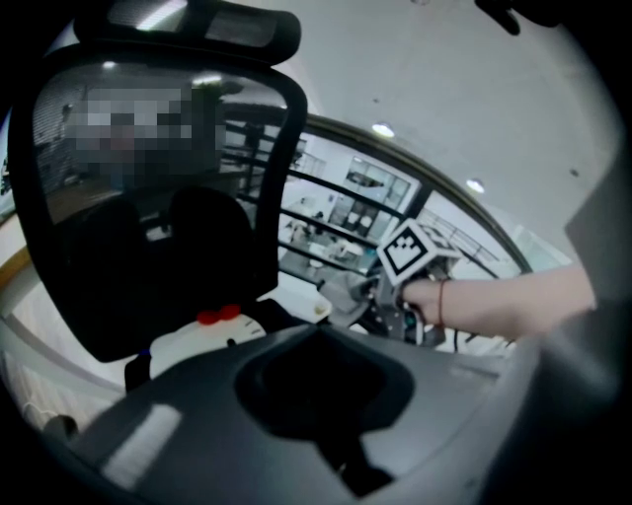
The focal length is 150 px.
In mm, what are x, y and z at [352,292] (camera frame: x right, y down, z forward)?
(68, 77, 289)

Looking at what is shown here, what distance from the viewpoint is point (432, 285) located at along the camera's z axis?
153mm

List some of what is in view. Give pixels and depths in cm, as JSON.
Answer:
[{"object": "white cat-face cushion", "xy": [197, 339], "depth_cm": 21.6}]

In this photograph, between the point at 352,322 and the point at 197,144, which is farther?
the point at 352,322

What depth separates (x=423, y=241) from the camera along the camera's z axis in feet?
0.49

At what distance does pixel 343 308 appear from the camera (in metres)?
0.30

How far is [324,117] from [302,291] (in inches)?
35.29

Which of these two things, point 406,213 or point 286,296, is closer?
point 406,213

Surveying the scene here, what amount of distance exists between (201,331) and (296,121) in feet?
1.55

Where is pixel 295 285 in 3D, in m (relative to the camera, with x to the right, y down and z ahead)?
(-0.142, 0.202, 0.929)

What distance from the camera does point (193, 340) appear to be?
0.21m

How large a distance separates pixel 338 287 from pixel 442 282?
0.20 m

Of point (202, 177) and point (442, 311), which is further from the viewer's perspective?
point (202, 177)

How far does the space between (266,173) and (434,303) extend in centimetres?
34.1

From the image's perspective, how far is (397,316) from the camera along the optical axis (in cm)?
18.0

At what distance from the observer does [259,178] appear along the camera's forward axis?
0.831 feet

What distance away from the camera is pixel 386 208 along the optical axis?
1.878 feet

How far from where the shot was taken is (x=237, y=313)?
0.29 metres
